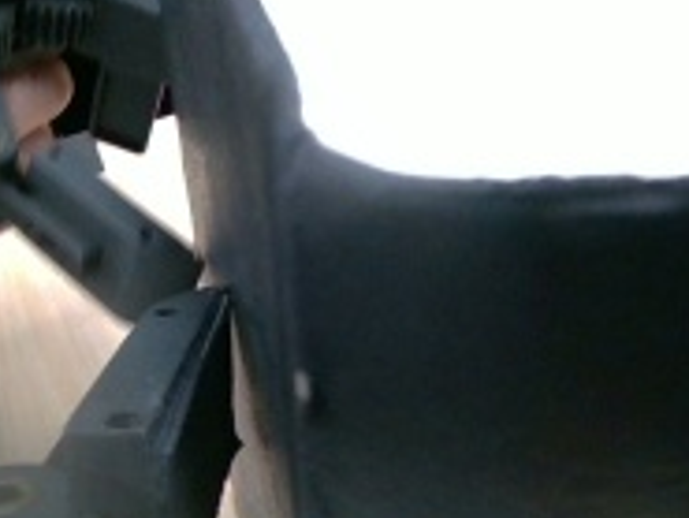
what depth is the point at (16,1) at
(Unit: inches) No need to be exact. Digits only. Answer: 8
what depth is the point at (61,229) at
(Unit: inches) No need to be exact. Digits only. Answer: 6
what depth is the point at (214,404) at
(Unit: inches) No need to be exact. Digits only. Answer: 3
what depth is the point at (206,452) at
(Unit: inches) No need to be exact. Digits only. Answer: 3
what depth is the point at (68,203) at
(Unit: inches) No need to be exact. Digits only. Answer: 6
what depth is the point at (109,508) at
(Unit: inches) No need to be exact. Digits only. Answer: 3
